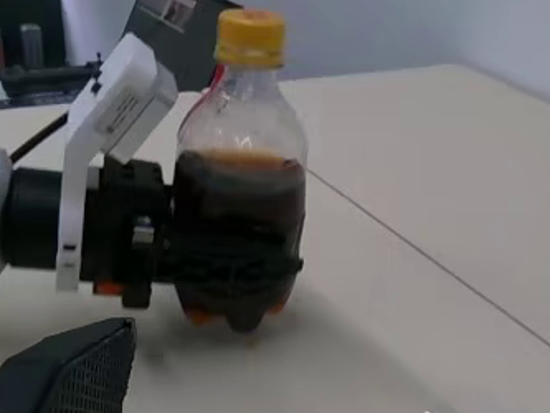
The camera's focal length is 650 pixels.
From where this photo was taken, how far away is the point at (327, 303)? ~15.0 inches.
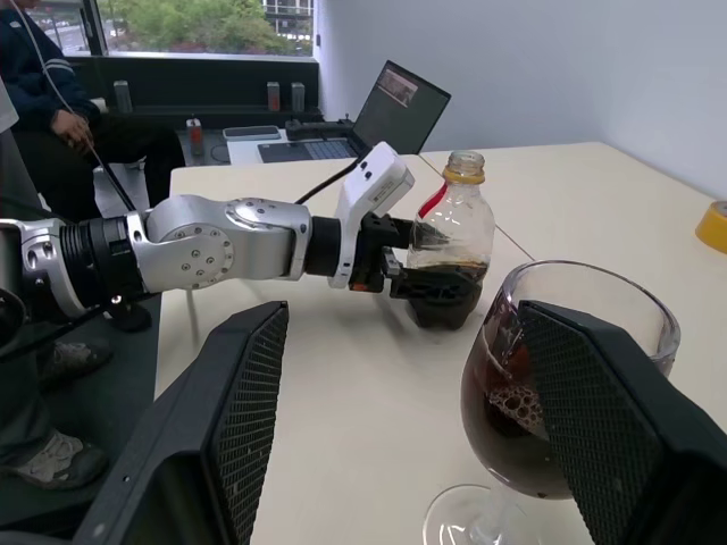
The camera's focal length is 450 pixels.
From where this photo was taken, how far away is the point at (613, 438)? ~2.6 inches.
